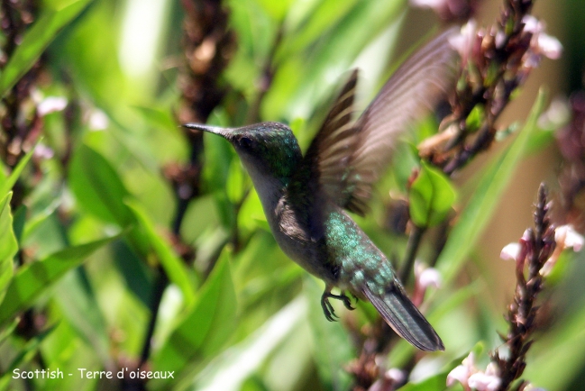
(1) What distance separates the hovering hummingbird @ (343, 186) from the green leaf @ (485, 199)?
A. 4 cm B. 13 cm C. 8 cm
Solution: A.
